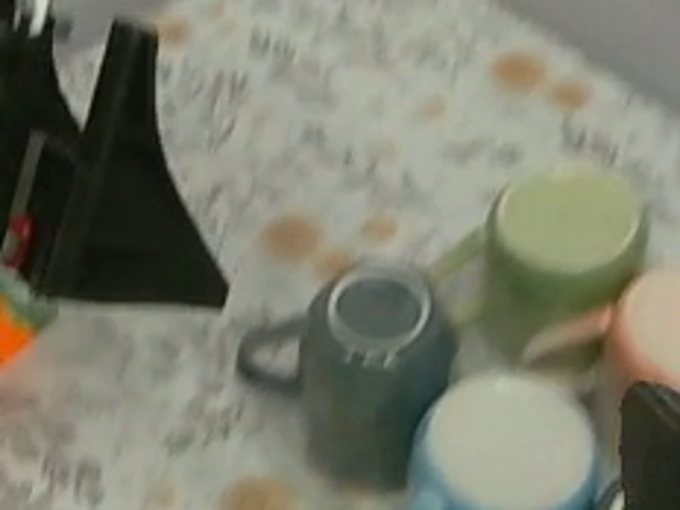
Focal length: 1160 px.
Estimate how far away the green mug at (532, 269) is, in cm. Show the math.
True span ≈ 10.9 cm
Edge pixels: (479, 323), (622, 180)
Span in pixels = √((622 − 479)² + (323 − 180)²) = 202 px
Depth = focal length × true span ÷ span in pixels = 1160 × 10.9 ÷ 202 = 62.6 cm
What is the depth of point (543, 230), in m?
0.583
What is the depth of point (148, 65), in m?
0.395
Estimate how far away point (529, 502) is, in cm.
49.0
